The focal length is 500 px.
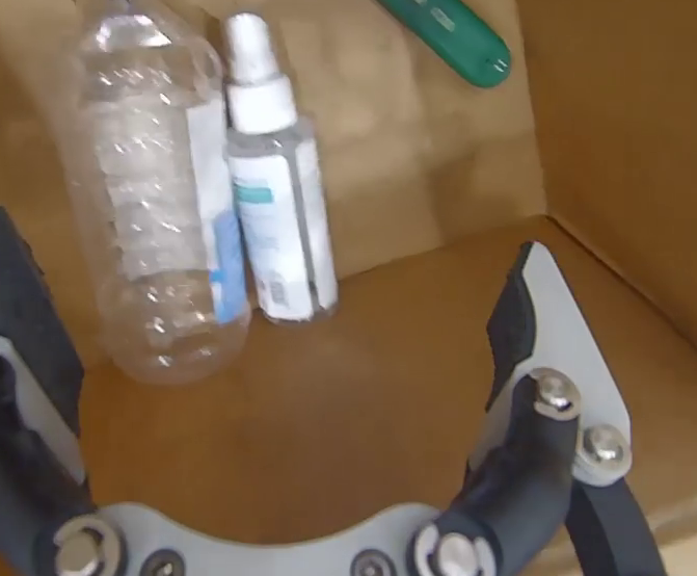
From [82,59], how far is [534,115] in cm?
19.7

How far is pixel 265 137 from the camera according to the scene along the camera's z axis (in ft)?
0.643

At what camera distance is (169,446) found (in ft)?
0.694

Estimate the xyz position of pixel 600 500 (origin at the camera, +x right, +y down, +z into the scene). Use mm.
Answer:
(40, 34, 88)

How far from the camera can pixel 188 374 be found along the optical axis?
0.736 ft

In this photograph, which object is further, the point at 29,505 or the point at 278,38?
the point at 278,38

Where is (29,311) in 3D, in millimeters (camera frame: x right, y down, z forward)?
(-66, 6, 95)

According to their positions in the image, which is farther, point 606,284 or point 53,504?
point 606,284

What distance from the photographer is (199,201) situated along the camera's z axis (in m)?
0.197

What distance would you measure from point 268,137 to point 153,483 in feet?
0.487

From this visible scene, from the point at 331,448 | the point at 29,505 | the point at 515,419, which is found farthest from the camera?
the point at 331,448

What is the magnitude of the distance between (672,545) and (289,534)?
0.110m

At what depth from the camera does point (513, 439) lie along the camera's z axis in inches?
3.37

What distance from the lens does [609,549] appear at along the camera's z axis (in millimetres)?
83

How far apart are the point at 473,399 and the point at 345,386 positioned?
5.0 cm

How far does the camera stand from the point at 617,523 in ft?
0.282

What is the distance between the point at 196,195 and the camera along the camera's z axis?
19.6 centimetres

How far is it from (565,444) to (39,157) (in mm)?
224

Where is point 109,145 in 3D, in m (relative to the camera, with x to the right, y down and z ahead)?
(-0.093, -0.055, 0.178)

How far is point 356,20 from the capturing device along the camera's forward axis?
19.7cm

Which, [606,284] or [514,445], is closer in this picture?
[514,445]

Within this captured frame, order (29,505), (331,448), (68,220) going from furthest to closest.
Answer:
1. (68,220)
2. (331,448)
3. (29,505)
